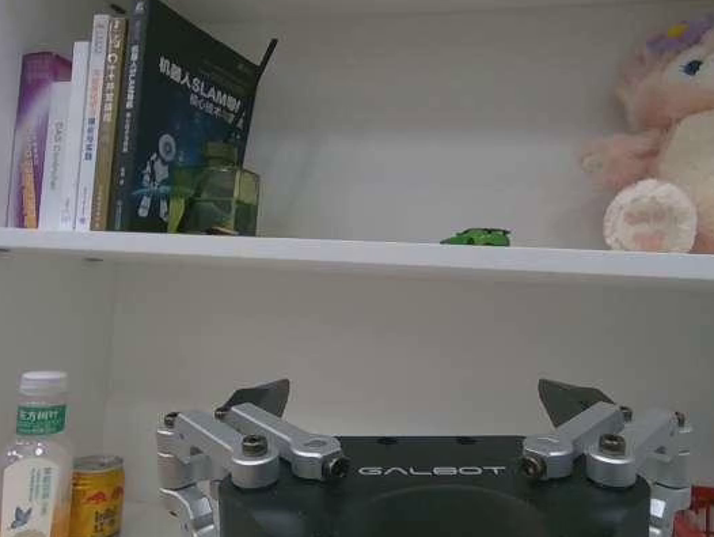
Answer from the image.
1. Tell me the distance from the viewpoint to the spot at column 641, row 309. (in cm) No need to be exact.
around 58cm
2. Say how far the spot at column 641, row 309 is from the spot at column 627, row 386. (in cm) No need to be exact.
around 9cm
3. Depth estimate for the spot at column 250, row 331, please. (in cm) No need to be exact.
around 70cm
4. Let me know the depth of the spot at column 289, row 167. (in cm) No need to be exact.
around 71cm
